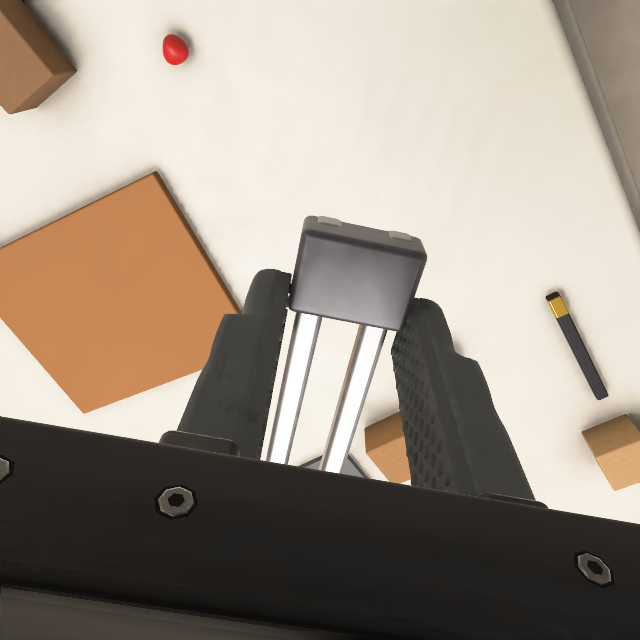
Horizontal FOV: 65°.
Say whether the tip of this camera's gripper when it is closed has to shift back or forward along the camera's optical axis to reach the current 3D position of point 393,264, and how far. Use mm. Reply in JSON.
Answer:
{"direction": "back", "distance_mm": 20}

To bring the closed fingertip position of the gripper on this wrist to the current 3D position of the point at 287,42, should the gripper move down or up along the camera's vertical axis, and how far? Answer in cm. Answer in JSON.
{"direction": "up", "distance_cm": 20.7}

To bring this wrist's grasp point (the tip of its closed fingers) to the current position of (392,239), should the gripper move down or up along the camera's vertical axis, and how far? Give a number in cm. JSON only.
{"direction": "up", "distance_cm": 1.9}

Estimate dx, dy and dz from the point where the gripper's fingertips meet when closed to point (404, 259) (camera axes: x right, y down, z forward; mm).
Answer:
(15, -14, -20)

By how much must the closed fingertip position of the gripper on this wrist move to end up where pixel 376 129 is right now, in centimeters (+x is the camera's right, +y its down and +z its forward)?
(3.9, -15.2, 25.6)

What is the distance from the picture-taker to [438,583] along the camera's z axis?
2.17 inches

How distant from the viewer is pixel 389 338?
0.51 metres

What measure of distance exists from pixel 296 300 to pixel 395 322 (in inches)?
1.12

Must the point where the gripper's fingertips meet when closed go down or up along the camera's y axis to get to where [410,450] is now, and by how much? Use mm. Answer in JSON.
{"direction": "down", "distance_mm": 32}

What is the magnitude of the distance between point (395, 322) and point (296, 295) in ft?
0.09

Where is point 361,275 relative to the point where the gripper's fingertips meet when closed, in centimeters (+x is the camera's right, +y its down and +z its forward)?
(0.4, -1.0, -1.8)

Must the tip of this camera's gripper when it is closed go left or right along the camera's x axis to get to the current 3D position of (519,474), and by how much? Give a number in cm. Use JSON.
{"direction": "right", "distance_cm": 2.9}

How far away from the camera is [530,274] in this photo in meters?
0.47

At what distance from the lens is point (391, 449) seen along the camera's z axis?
527 millimetres

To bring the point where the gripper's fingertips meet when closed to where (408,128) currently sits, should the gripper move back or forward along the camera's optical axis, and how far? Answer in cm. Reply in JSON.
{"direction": "forward", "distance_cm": 25.5}

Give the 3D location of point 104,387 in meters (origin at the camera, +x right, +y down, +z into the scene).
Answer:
(-0.229, 0.072, 0.536)

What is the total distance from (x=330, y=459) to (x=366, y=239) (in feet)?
0.27

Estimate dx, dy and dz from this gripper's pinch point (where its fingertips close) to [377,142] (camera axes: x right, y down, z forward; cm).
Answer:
(4.0, -14.3, 26.1)

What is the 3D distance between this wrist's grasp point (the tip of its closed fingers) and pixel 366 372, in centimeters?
2.1

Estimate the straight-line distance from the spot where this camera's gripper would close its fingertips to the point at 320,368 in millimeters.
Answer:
379
